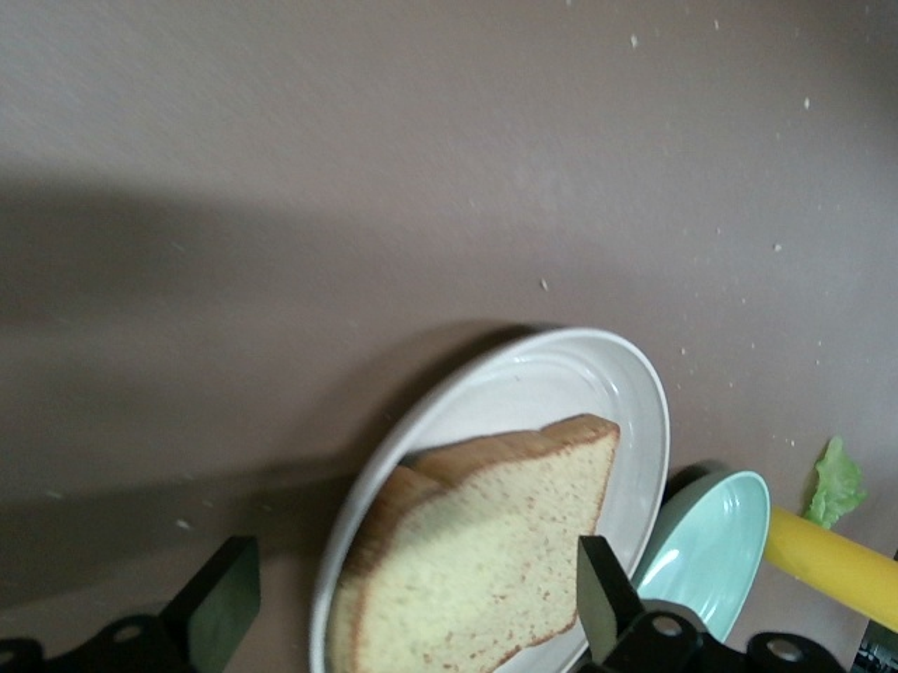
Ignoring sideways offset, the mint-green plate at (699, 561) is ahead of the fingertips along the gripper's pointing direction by 24.2 centimetres.
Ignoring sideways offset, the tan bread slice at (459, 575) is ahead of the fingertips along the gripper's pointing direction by 5.0 centimetres.
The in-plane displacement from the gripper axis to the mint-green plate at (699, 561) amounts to 19.9 centimetres right and 12.9 centimetres down.
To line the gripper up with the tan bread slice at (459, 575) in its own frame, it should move 1.2 centimetres right and 3.6 centimetres down.
